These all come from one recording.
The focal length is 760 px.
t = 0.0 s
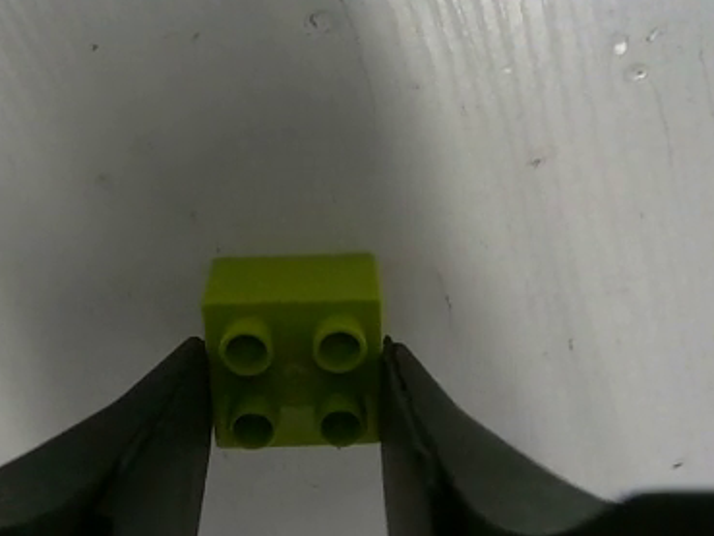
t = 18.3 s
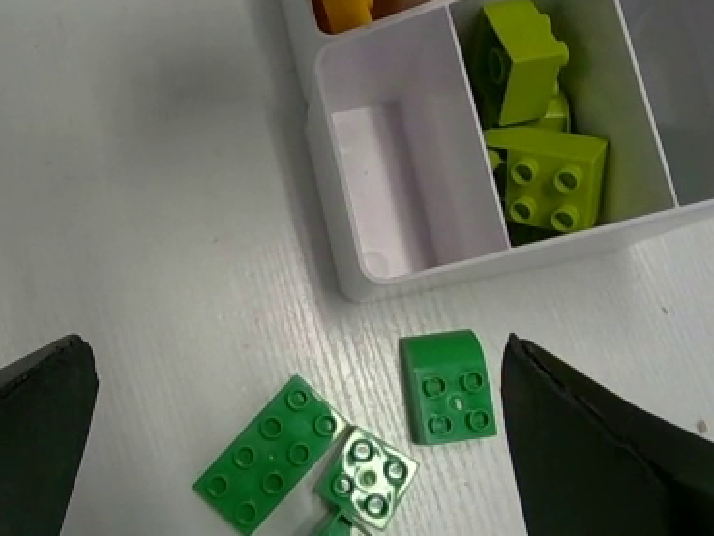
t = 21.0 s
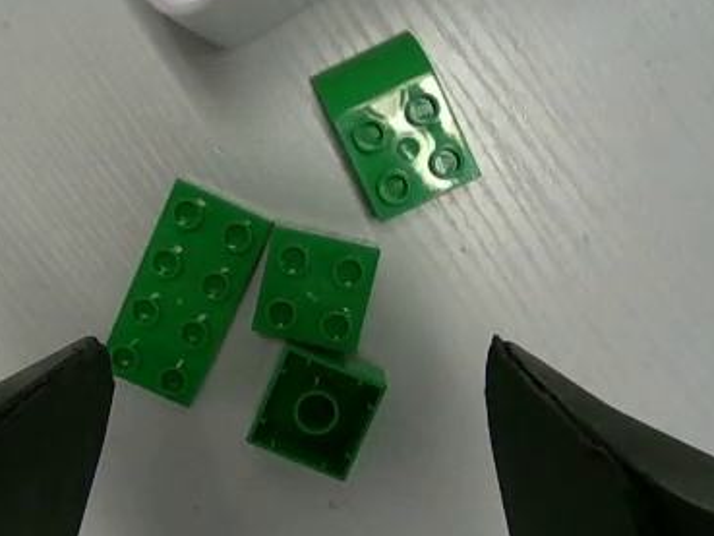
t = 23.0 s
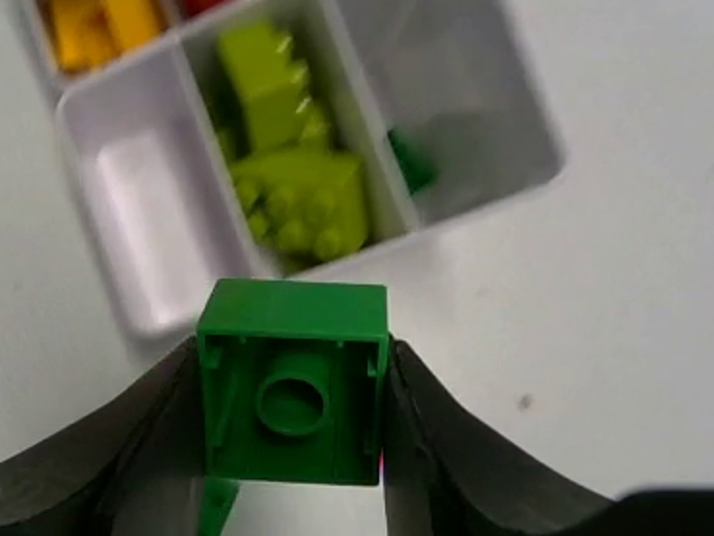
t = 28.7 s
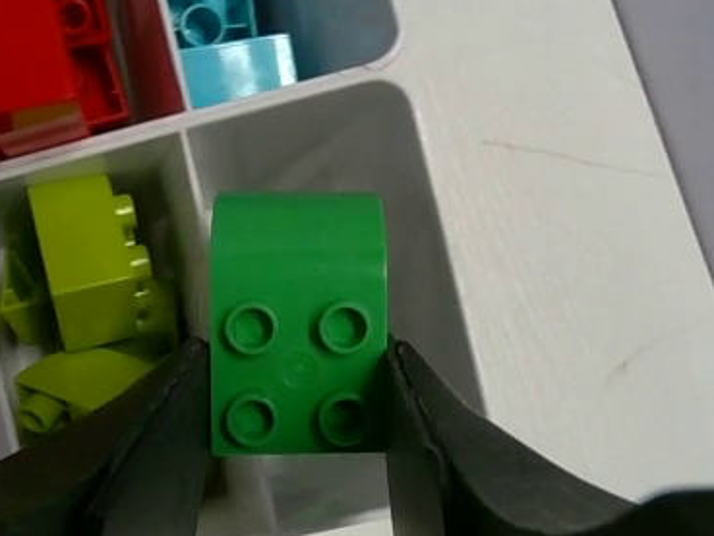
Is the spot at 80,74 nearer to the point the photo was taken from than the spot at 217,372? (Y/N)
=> N
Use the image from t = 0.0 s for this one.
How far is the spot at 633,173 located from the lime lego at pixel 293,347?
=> The distance of the spot at 633,173 from the lime lego at pixel 293,347 is about 0.072 m.
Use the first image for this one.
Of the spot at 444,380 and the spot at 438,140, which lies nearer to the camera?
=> Between the spot at 444,380 and the spot at 438,140, the one more in the foreground is the spot at 438,140.
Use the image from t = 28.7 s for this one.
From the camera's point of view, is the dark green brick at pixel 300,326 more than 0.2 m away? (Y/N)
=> N
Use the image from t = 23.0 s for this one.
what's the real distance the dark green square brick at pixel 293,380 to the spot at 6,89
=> The estimated distance from the spot at 6,89 to the dark green square brick at pixel 293,380 is 0.272 m.
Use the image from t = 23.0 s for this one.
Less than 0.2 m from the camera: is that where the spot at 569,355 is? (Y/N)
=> N
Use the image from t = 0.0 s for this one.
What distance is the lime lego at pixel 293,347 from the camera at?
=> From the look of it, the lime lego at pixel 293,347 is 0.135 m from the camera.
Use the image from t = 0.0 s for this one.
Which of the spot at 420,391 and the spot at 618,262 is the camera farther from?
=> Looking at the spot at 420,391 and the spot at 618,262, the one further back is the spot at 618,262.
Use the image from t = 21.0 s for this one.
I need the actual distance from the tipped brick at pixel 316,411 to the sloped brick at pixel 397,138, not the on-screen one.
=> Straight-line distance, the tipped brick at pixel 316,411 to the sloped brick at pixel 397,138: 0.082 m.
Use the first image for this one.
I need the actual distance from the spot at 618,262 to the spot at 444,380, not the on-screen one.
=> The distance separating the spot at 618,262 and the spot at 444,380 is roughly 0.043 m.
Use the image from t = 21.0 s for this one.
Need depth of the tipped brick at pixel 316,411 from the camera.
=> The tipped brick at pixel 316,411 lies at roughly 0.222 m from the camera.
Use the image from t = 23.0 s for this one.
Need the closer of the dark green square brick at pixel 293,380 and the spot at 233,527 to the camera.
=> For the dark green square brick at pixel 293,380 versus the spot at 233,527, closer to the camera is the dark green square brick at pixel 293,380.
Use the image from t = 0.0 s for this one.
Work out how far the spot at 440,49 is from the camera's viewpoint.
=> The image puts the spot at 440,49 at a depth of 0.133 m.
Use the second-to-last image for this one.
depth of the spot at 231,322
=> The image puts the spot at 231,322 at a depth of 0.129 m.
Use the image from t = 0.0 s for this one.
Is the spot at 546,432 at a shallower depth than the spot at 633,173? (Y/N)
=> N
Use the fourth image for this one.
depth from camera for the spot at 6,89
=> From the lens, the spot at 6,89 is about 0.340 m away.
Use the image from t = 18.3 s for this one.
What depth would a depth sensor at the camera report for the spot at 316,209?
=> The depth of the spot at 316,209 is 0.349 m.
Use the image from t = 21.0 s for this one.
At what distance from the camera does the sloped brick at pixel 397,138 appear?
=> Looking through the camera, the sloped brick at pixel 397,138 is about 0.211 m away.
